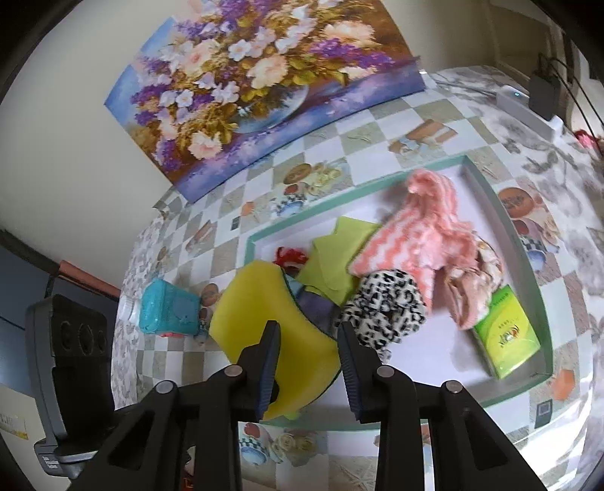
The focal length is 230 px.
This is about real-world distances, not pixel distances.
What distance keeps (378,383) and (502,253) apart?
189mm

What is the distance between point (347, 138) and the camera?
1.063 feet

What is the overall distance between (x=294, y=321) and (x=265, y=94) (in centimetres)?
39.6

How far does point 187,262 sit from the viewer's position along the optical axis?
434 millimetres

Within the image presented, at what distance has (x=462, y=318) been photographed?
0.13 meters

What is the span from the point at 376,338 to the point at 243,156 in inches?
16.85

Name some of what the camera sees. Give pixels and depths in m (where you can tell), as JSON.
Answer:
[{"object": "green tissue pack", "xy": [506, 336]}, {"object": "tabletop", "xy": [378, 136], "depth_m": 0.292}]

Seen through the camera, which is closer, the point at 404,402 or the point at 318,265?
the point at 404,402

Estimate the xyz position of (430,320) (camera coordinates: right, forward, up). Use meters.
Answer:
(0.111, 0.181, -0.048)

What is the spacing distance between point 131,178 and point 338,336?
79.7cm

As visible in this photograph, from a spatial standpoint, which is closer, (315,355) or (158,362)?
(315,355)

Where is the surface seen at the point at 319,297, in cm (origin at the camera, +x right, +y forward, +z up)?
(1.3, 21.6, -2.9)

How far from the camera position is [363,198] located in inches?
9.85

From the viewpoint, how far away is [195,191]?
1.648 feet

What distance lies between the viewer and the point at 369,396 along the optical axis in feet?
0.23

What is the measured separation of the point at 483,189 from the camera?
0.578 feet

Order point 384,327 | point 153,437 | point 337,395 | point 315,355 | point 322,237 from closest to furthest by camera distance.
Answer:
point 153,437, point 315,355, point 384,327, point 337,395, point 322,237

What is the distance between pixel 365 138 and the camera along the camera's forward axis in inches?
11.92
